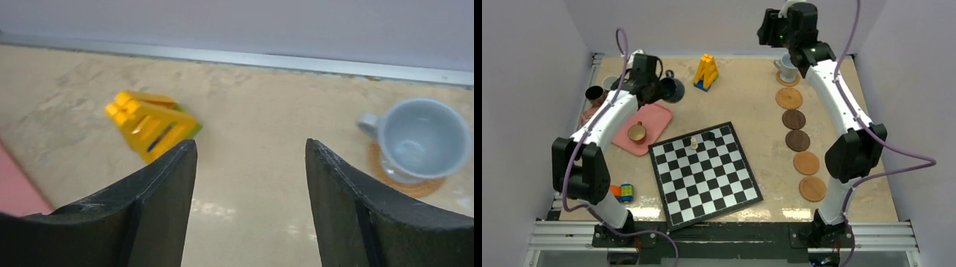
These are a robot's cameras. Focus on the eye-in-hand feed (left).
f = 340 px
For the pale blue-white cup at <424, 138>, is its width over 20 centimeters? No
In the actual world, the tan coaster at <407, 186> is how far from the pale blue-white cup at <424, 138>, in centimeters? My estimate is 6.6 centimeters.
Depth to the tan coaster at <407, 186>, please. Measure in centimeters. Close to 41.7 centimeters.
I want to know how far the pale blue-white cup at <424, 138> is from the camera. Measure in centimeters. Maybe 39.4 centimeters.
